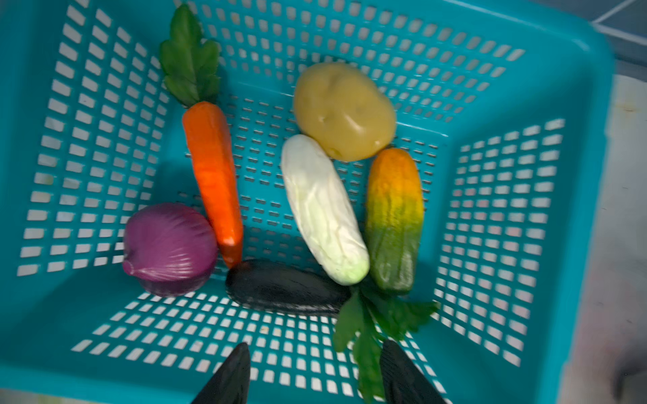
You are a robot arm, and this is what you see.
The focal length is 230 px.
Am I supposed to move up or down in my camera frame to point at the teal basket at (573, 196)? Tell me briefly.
Up, in the image.

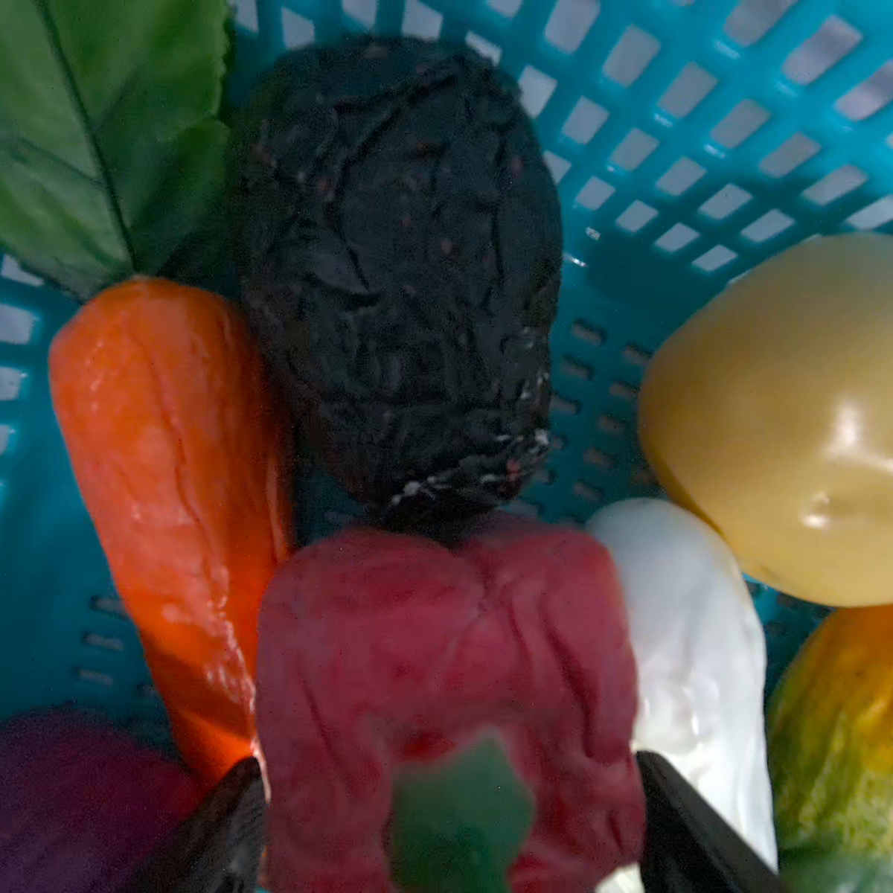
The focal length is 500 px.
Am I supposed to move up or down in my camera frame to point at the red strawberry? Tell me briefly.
Up, in the image.

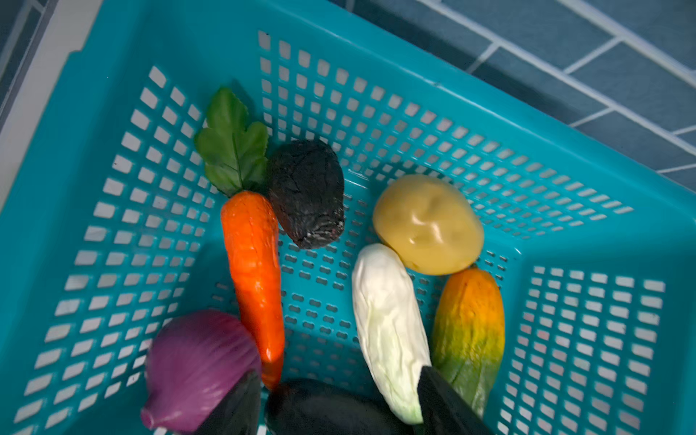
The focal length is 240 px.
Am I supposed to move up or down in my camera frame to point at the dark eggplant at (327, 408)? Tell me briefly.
Down, in the image.

